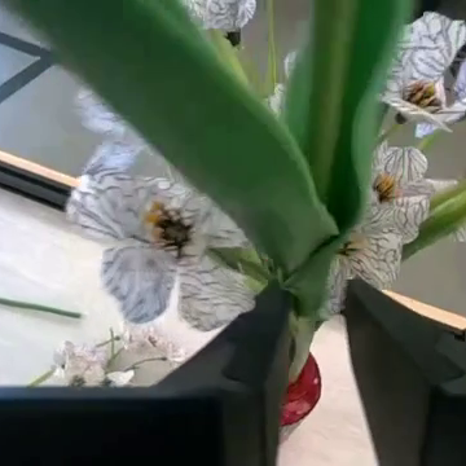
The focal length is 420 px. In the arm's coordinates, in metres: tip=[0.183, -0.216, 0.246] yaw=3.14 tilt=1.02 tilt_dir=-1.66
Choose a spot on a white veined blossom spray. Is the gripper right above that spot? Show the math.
White veined blossom spray: pixel (209, 234)
Where the gripper would land: (328, 301)
Gap right in the picture ≈ -0.032 m
Gap up in the picture ≈ 0.016 m
Picture right, in the arm's axes = (cos(yaw), sin(yaw)) = (cos(3.14), sin(3.14)) = (-1.000, 0.002)
Picture up, in the arm's axes = (-sin(yaw), cos(yaw)) = (-0.002, -1.000)
Move = gap right × picture right + gap up × picture up = -0.032 × (-1.000, 0.002) + 0.016 × (-0.002, -1.000) = (0.032, -0.016) m
Target = tip + move = (0.183, -0.216) + (0.032, -0.016) = (0.215, -0.232) m
Length of the move = √(0.032² + (-0.016)²) = 0.036 m
Lined up (within 0.02 m)? 0.036 ≥ 0.02, so no
